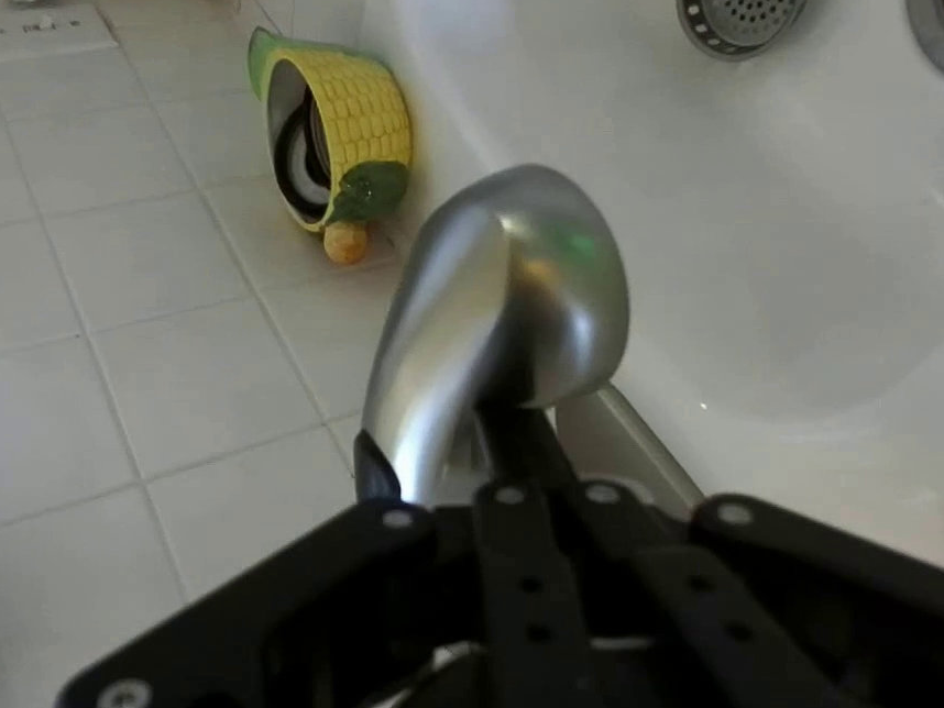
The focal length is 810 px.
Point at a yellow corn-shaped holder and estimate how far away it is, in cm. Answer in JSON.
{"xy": [365, 124], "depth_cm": 50.6}
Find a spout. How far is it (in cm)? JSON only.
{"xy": [552, 256], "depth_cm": 14.4}
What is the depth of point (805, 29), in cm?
48.6
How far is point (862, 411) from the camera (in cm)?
34.4
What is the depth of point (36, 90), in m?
0.643
